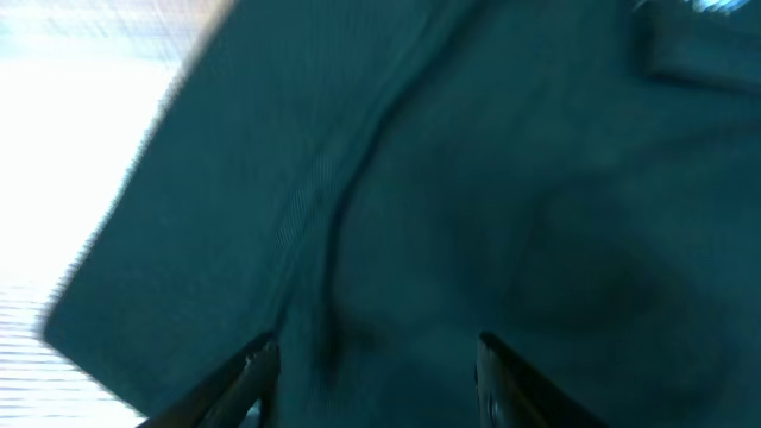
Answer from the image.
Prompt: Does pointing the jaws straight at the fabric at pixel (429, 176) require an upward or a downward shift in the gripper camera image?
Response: up

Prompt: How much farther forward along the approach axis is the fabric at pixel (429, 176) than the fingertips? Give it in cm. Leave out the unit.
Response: 6.3

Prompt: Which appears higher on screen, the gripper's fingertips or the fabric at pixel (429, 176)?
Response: the fabric at pixel (429, 176)

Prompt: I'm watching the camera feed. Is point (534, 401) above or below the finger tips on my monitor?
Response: below

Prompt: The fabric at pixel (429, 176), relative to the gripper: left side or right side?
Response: right

